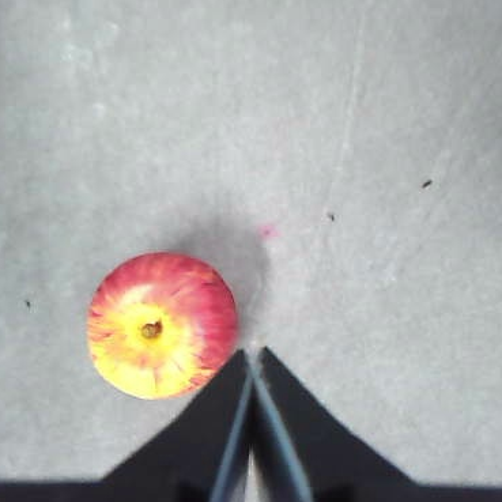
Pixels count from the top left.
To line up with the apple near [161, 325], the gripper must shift left.
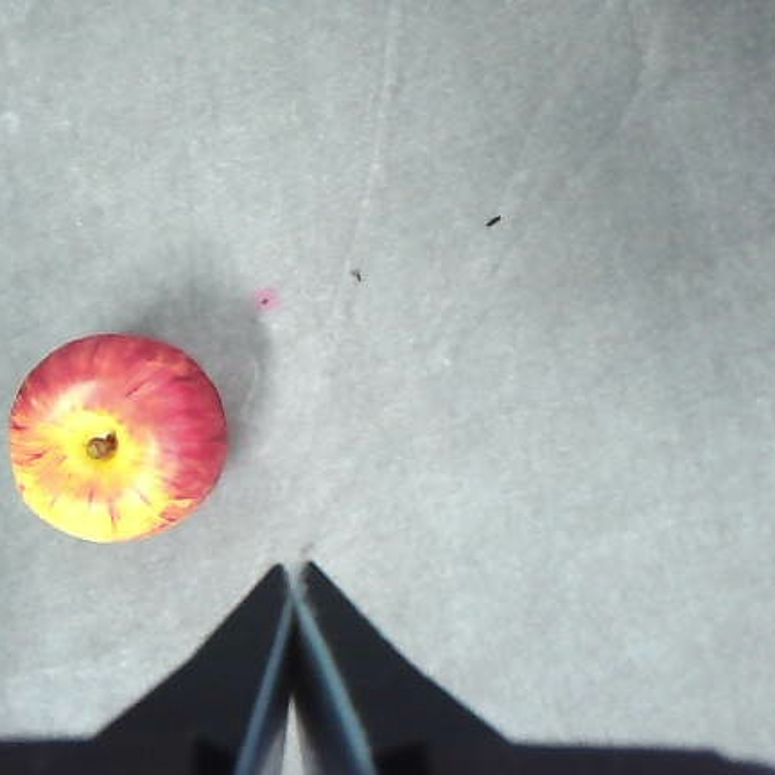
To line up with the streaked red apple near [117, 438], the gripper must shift left.
